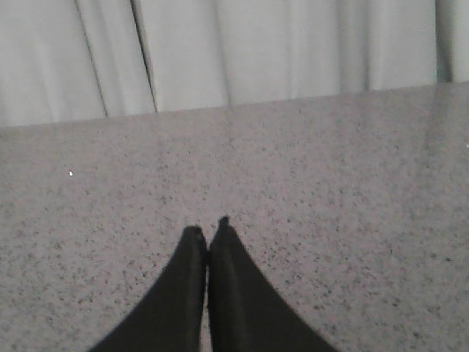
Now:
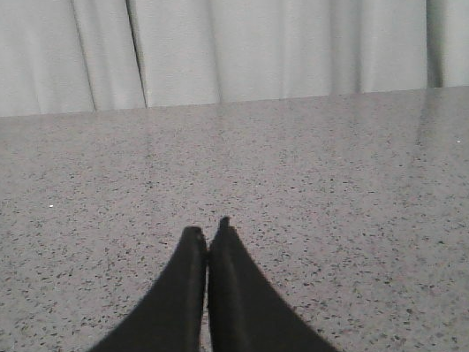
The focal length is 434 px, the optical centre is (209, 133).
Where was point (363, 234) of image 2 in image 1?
[371, 251]
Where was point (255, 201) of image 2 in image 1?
[266, 216]
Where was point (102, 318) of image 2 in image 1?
hidden
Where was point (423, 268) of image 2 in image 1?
[429, 287]
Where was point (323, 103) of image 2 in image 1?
[332, 104]
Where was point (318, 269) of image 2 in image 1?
[328, 291]
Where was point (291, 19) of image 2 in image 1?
[297, 21]
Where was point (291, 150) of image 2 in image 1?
[300, 159]
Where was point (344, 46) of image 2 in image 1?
[351, 44]
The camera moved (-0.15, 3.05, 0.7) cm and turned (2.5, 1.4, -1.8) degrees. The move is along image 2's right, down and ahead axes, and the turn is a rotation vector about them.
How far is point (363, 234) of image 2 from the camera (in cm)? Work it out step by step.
Same point in image 1: (371, 251)
Lens distortion: small
With the camera's turn undone = (371, 251) rotated by (-2.5, -1.4, 1.8) degrees = (357, 275)
Disparity in y = 275 - 234 = 41 px
Pixels from centre = 275 - 133 = 142 px
Depth = (focal length × move down - pixels from centre × move ahead) / disparity = (434 × 3.05 - 142 × 0.7) / 41 = (1323.7 - 99.4) / 41 = 1224.3 / 41 = 29.9 cm
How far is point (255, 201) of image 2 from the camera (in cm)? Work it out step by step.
Same point in image 1: (266, 216)
Lens distortion: small
With the camera's turn undone = (266, 216) rotated by (-2.5, -1.4, 1.8) degrees = (253, 237)
Disparity in y = 237 - 201 = 36 px
Pixels from centre = 237 - 133 = 104 px
Depth = (focal length × move down - pixels from centre × move ahead) / disparity = (434 × 3.05 - 104 × 0.7) / 36 = (1323.7 - 72.8) / 36 = 1250.9 / 36 = 34.7 cm
